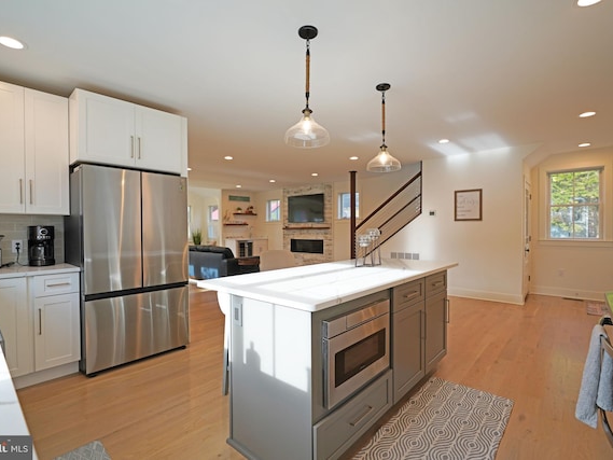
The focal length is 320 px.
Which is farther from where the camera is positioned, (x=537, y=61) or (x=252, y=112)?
(x=252, y=112)

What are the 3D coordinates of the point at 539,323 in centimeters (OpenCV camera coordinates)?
(295, 119, 407)

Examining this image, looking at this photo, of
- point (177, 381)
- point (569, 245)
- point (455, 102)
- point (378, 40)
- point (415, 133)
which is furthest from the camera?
point (569, 245)

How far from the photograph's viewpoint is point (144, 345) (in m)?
2.94

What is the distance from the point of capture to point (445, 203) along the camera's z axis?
5.74 meters

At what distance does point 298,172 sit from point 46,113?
200 inches

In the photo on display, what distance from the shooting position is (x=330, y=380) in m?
1.54

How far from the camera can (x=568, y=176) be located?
550 centimetres

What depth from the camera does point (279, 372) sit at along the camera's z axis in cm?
158

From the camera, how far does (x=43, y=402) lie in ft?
7.40

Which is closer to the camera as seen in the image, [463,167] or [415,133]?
[415,133]

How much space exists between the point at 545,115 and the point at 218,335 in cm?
441

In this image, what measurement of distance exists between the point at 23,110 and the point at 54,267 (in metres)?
1.31

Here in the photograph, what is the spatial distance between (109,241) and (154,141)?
1029 mm

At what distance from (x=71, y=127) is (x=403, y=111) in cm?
317

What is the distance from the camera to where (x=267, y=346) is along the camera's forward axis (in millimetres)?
1627

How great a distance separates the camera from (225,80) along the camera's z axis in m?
2.68

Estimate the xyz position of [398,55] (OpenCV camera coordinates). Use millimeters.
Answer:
(660, -1259, 2299)

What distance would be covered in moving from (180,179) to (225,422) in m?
2.21

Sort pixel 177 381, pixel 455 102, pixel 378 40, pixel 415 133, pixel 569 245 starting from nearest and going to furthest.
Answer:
pixel 378 40
pixel 177 381
pixel 455 102
pixel 415 133
pixel 569 245

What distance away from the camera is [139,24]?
6.28 ft

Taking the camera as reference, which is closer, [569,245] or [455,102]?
[455,102]

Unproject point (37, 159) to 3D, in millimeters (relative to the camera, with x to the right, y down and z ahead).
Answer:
(-2259, -587, 2637)
